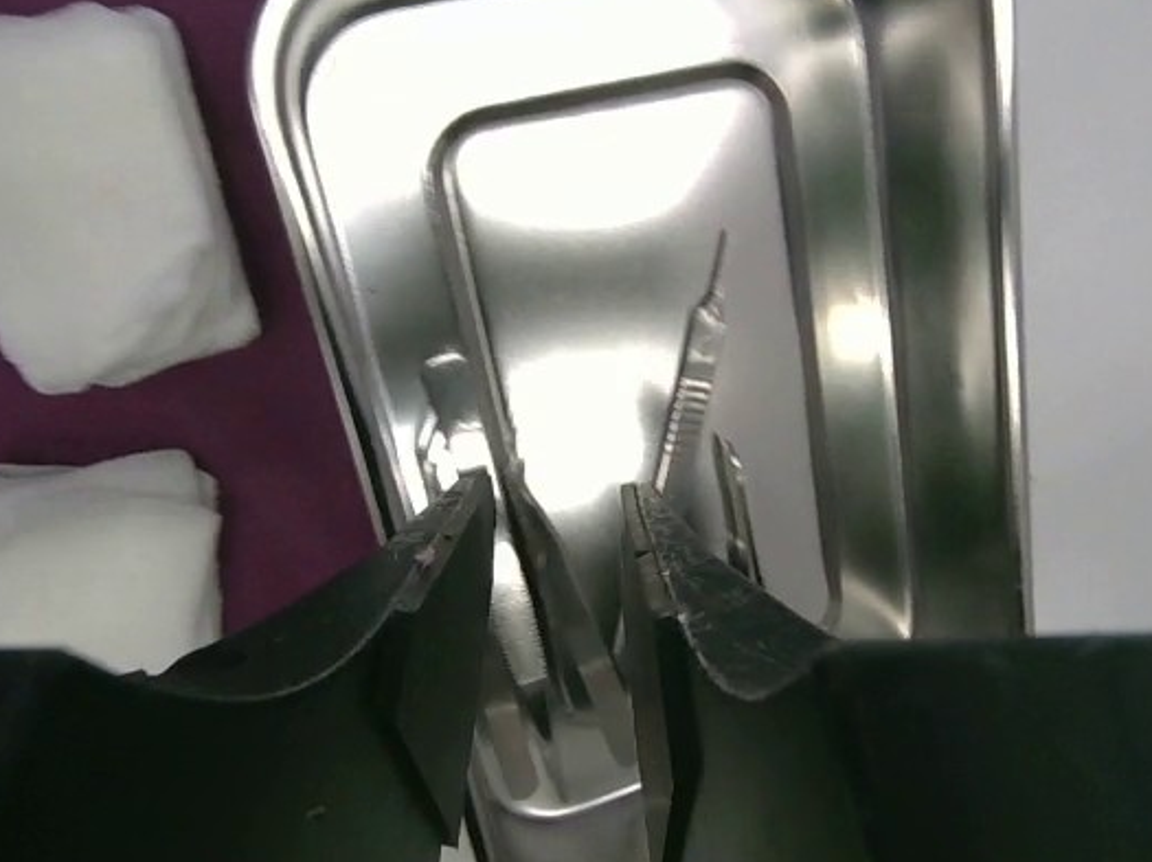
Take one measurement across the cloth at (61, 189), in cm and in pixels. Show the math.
Actual size ≈ 7.3 cm
Opposite edges: (13, 18), (117, 385)
Apparent size = sqrt((117 - 13)^2 + (385 - 18)^2) = 381 px
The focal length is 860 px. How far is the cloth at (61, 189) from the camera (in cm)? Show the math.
Distance = focal length * actual size / apparent size = 860 * 7.3 / 381 = 16.5 cm
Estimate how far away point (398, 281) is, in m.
0.20
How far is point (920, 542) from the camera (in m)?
0.26
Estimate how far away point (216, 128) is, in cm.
18.5
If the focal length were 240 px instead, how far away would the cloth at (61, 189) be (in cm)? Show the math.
Distance = focal length * actual size / apparent size = 240 * 7.3 / 381 = 4.6 cm
